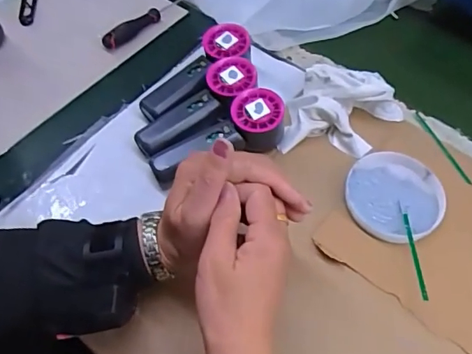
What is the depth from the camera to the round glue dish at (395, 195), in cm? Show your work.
Opposite edges: (344, 198), (446, 198)
Physical size across the view ~ 10.8 cm
Apparent size = 446 - 344 = 102 px
Focal length ~ 480 px
Depth = focal length * physical size / apparent size = 480 * 10.8 / 102 = 50.8 cm
